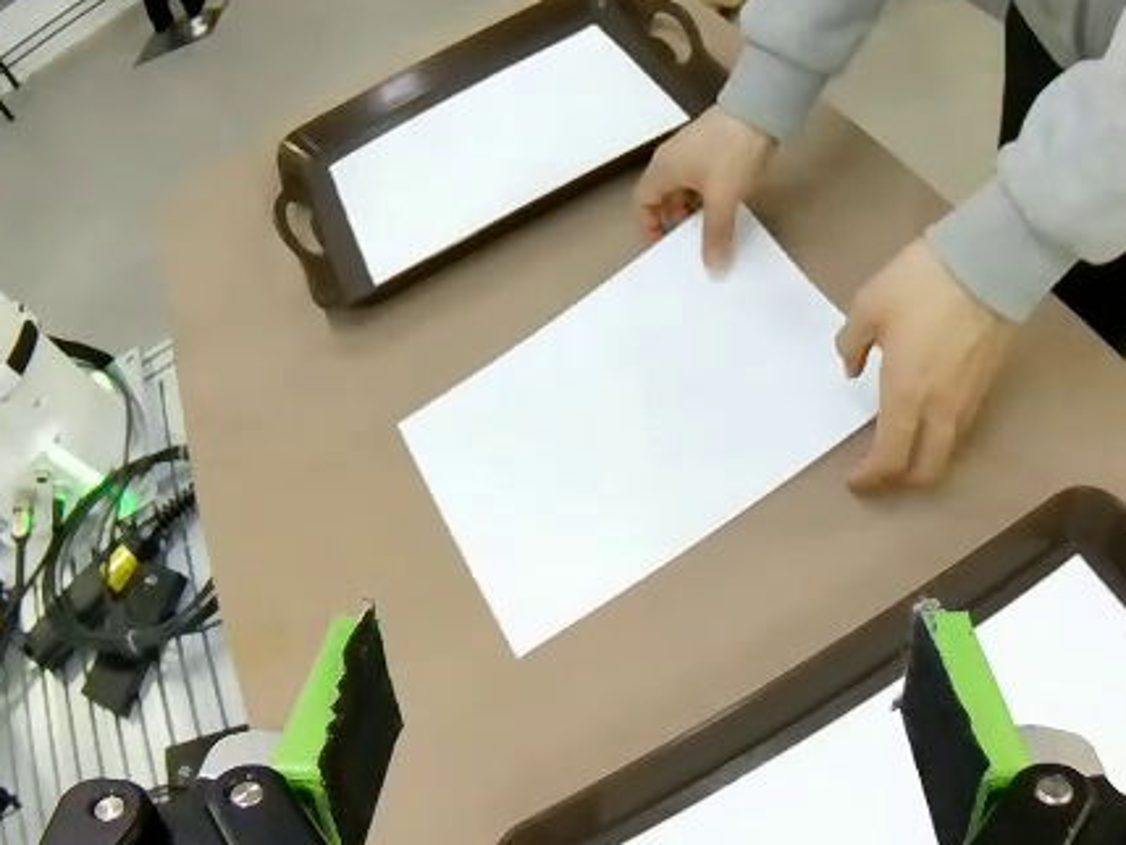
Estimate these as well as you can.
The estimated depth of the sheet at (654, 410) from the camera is 620 mm.
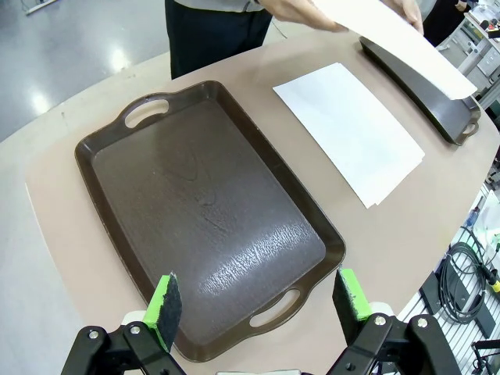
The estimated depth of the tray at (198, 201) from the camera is 429 mm.
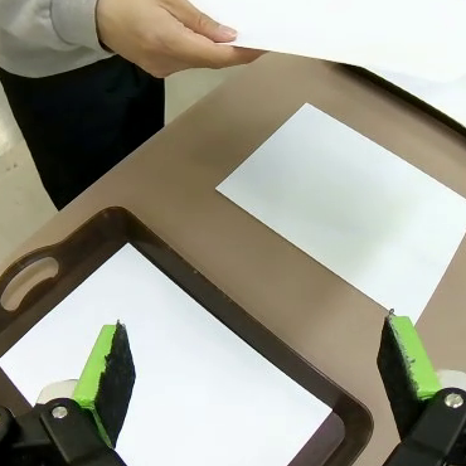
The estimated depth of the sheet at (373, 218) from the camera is 566 mm.
